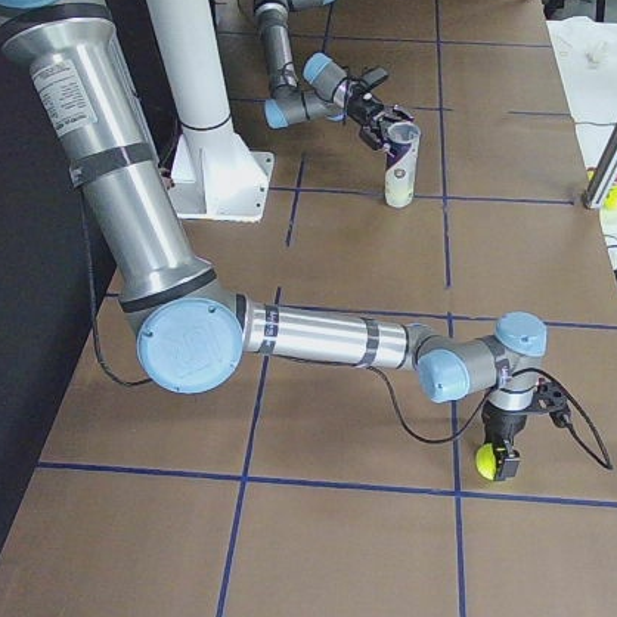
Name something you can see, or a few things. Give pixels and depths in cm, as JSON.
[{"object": "clear tennis ball can", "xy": [403, 142], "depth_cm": 128.3}, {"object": "spare tennis ball on desk", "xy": [616, 198], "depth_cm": 155.2}]
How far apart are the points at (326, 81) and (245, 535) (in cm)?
103.0
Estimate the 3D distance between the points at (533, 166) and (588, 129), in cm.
43.0
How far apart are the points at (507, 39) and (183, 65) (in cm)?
131.0
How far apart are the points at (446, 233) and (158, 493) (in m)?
0.898
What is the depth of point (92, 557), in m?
0.943
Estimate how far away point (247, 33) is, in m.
1.953
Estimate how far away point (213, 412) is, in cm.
110.0
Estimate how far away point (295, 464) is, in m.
1.038
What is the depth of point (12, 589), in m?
0.914
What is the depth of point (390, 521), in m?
0.978
